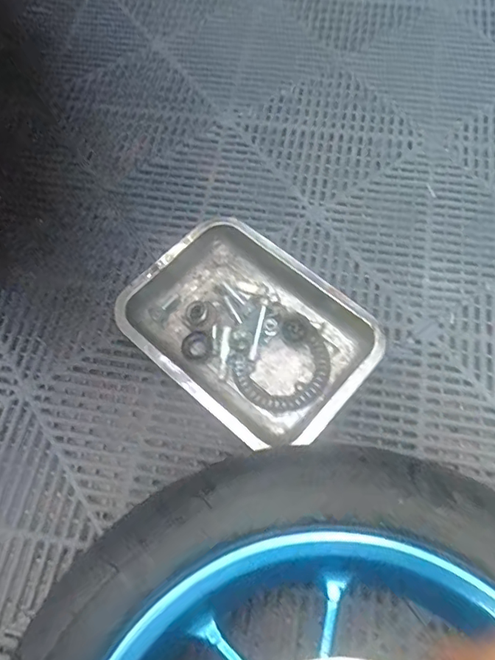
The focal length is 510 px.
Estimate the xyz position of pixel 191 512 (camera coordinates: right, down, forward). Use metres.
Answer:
(-0.042, 0.137, 0.385)

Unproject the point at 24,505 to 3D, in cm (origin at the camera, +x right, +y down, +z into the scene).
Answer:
(-22.0, 17.3, 50.6)

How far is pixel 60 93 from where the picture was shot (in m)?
0.731

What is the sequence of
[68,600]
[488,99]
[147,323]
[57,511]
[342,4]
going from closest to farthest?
[68,600] < [57,511] < [147,323] < [488,99] < [342,4]

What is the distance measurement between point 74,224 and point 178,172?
14.9cm

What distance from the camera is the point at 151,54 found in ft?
2.541

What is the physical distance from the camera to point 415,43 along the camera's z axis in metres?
0.752

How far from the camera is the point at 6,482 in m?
0.517

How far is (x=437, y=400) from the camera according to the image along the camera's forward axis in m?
0.536

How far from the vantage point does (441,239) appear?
614 millimetres

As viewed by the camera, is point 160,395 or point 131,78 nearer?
point 160,395

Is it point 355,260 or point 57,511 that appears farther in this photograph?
point 355,260

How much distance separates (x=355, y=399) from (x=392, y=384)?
0.044 m

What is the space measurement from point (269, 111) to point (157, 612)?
0.617 m

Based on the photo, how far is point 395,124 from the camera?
2.276ft

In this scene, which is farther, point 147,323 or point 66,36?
point 66,36

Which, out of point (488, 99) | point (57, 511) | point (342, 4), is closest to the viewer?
point (57, 511)

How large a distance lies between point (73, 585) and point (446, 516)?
28.0cm

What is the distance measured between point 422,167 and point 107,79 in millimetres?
469

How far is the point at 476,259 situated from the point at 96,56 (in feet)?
2.057

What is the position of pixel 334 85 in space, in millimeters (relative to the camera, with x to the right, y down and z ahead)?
(124, -348, 728)

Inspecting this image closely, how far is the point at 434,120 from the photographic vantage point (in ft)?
2.267

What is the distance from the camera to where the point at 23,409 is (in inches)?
21.69
